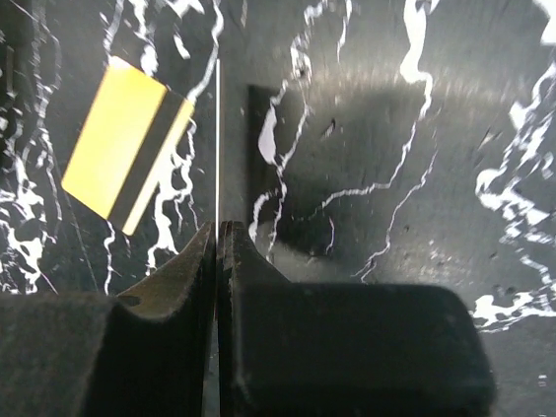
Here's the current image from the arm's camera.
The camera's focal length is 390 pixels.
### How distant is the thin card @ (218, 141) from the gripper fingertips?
The gap is 2.5 inches.

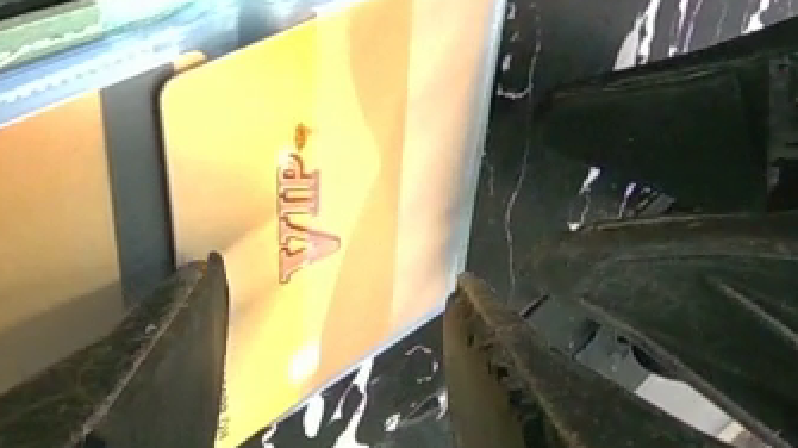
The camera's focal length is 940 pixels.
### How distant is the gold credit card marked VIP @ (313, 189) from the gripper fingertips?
The gap is 1.1 inches.

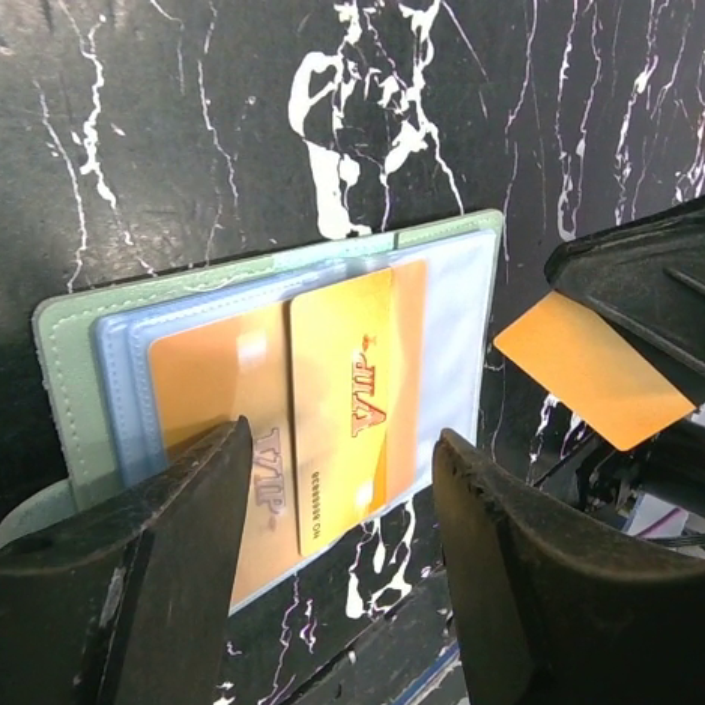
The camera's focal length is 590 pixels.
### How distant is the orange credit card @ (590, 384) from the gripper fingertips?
The gap is 5.0 inches.

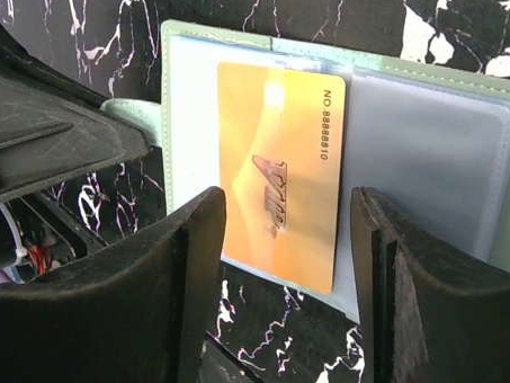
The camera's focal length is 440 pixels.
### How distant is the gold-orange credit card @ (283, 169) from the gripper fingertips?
The gap is 0.7 inches.

